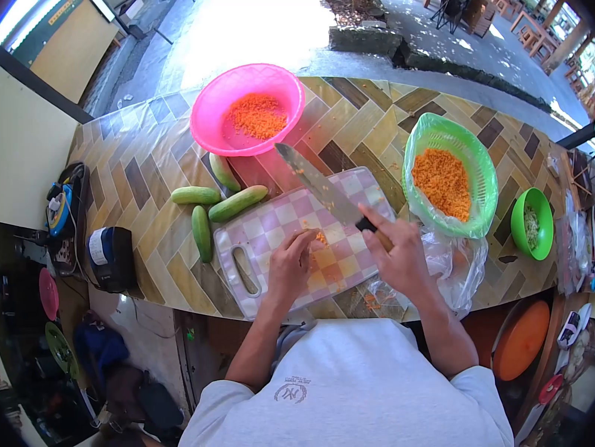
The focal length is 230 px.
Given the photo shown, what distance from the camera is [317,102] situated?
0.504 metres

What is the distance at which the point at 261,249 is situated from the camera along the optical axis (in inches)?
17.77

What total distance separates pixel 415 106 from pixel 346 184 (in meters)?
0.316

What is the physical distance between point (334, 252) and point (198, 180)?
0.345 metres

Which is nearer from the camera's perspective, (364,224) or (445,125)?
(364,224)

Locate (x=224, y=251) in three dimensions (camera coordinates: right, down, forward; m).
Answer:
(-0.150, 0.057, 0.453)

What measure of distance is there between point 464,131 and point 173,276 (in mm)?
712

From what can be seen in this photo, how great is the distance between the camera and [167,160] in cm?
51.1

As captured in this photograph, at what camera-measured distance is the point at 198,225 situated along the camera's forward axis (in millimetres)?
440

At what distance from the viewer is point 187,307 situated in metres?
0.450

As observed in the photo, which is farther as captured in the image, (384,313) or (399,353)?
(384,313)

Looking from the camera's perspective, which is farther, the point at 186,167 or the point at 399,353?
the point at 186,167

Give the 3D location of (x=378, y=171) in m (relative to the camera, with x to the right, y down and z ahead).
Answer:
(0.177, -0.112, 0.469)

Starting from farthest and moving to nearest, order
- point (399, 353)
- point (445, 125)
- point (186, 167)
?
point (186, 167) > point (445, 125) > point (399, 353)

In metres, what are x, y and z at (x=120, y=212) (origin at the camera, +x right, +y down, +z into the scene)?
(-0.497, -0.027, 0.502)

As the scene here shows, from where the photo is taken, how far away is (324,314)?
43.9 cm

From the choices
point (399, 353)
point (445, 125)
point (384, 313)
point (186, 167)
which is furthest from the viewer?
point (186, 167)

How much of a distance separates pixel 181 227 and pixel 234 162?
0.640 feet

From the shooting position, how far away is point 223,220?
0.460 meters

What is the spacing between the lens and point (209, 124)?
483 mm

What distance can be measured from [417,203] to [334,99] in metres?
0.341

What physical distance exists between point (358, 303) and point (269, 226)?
237 millimetres

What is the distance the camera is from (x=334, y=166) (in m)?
0.480
